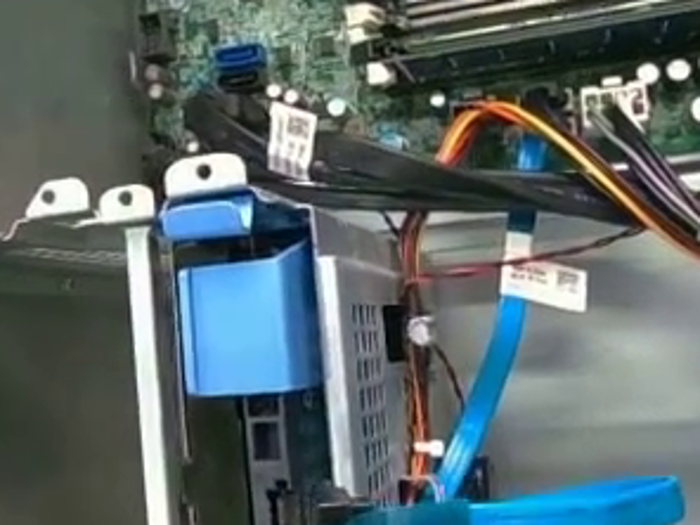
camera range to the spot at (344, 240) (m):
0.218
the disk near (249, 308) camera depth (m):
0.185
camera depth of the spot at (336, 31) (m):
0.332
